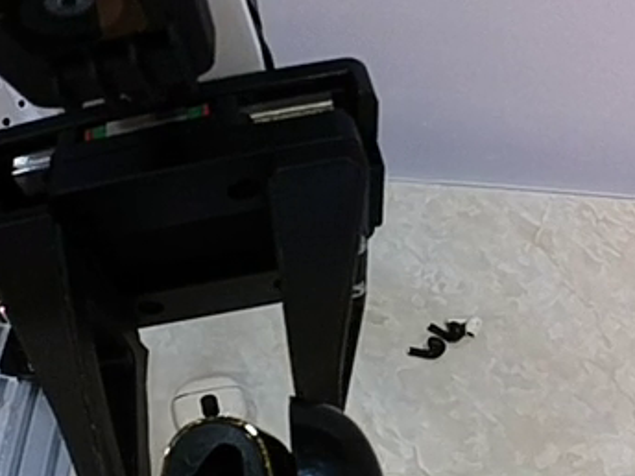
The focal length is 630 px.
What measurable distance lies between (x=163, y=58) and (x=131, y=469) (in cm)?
9.1

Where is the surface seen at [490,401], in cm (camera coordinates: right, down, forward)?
(14.0, 13.3, 48.7)

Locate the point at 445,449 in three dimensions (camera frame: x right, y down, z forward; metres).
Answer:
(0.098, 0.162, 0.458)

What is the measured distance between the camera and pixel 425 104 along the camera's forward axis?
65.2 cm

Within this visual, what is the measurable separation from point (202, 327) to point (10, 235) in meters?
0.41

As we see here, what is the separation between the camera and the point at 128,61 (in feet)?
0.34

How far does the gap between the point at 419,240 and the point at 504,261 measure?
0.282ft

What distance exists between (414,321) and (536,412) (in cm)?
13.1

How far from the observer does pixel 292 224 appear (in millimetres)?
127

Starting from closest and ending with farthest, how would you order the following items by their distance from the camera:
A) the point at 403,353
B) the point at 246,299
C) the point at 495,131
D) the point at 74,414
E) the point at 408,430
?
the point at 74,414 → the point at 246,299 → the point at 408,430 → the point at 403,353 → the point at 495,131

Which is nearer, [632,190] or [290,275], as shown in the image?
[290,275]

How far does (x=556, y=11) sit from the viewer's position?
56.7cm

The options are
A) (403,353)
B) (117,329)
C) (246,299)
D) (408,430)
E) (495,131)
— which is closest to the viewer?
(117,329)

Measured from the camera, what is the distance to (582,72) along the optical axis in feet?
2.02

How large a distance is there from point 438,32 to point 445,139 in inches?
5.31

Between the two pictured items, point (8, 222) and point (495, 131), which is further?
point (495, 131)

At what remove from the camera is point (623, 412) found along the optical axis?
1.582 ft

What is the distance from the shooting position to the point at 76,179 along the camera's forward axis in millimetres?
133

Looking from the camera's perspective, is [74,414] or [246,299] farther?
[246,299]

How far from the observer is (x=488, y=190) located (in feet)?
2.18

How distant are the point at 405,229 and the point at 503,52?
20.8 centimetres

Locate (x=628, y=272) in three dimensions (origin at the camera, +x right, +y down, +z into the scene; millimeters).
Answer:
(320, 34, 595)

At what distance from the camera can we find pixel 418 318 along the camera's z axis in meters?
0.54
